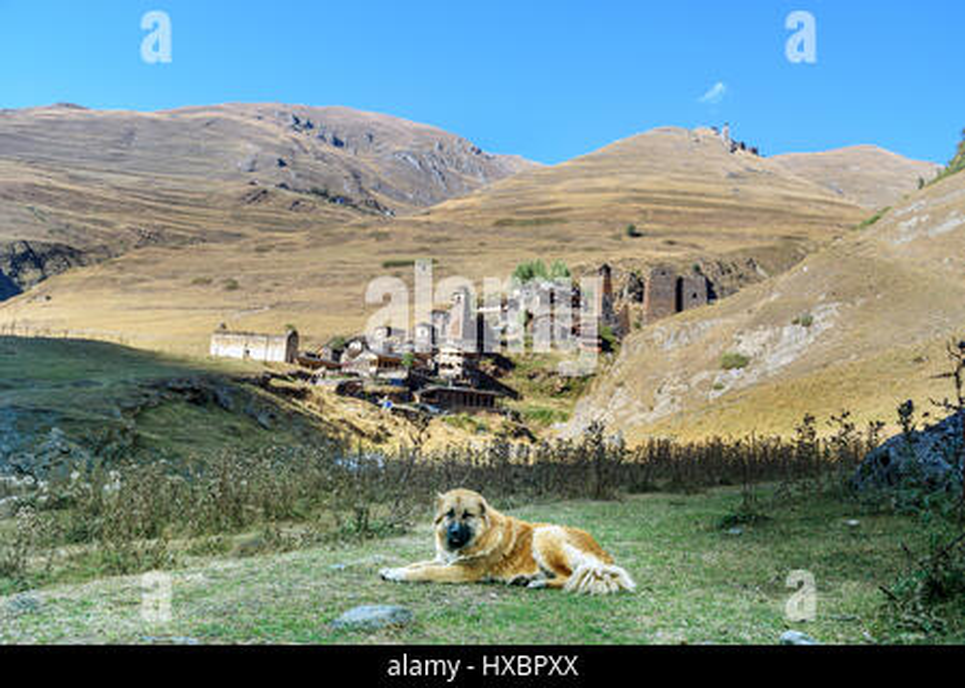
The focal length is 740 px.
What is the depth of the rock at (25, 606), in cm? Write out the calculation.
Endpoints: (3, 607), (41, 600)
Real size ≈ 28.4 cm
Size in pixels = sqrt((41 - 3)^2 + (607 - 600)^2) = 39 px
Depth = focal length * real size / size in pixels = 740 * 28.4 / 39 = 538.9 cm
